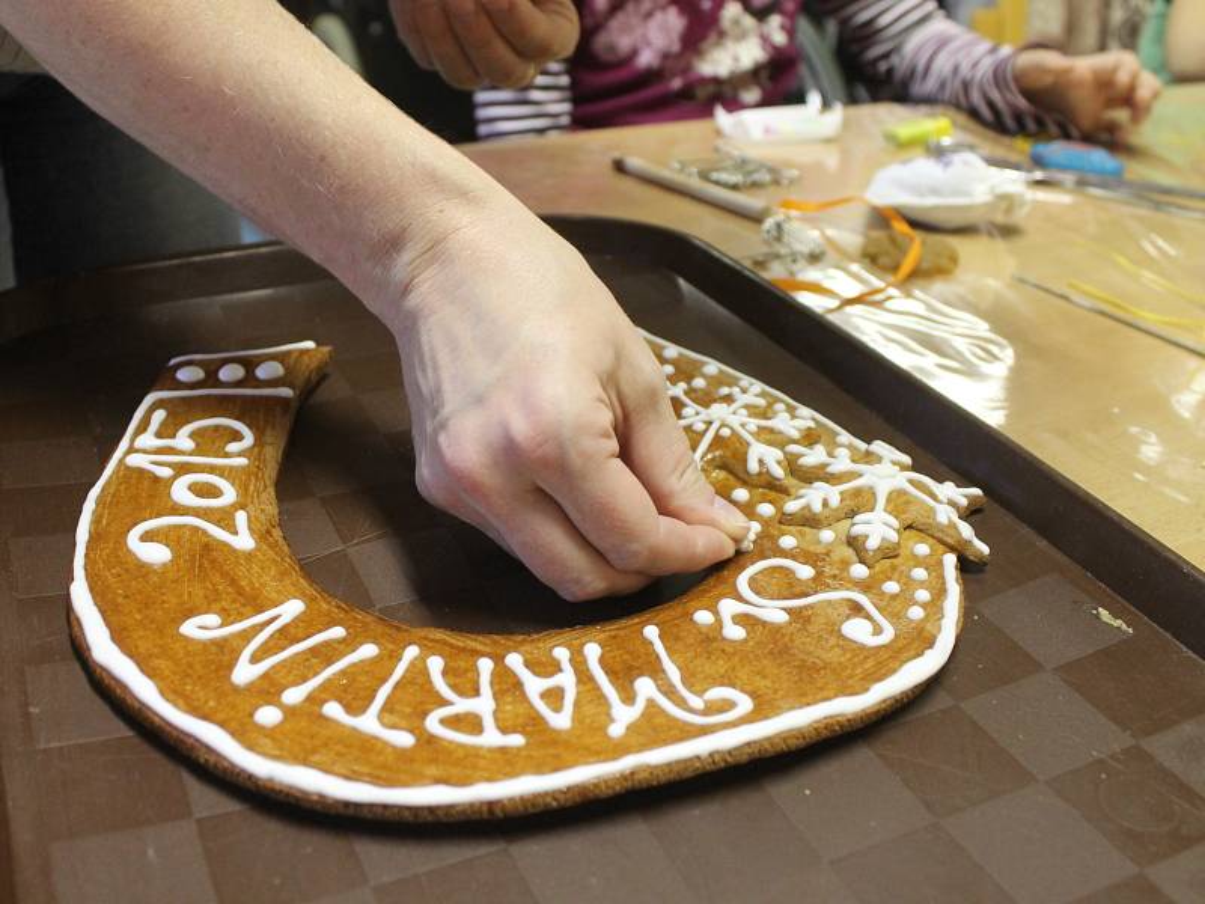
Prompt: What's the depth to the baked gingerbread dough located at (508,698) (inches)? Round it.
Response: 22

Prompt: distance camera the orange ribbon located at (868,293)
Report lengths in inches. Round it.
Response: 33

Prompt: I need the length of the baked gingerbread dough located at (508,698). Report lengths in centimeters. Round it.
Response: 28

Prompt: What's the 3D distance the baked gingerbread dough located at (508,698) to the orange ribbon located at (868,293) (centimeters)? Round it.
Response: 36

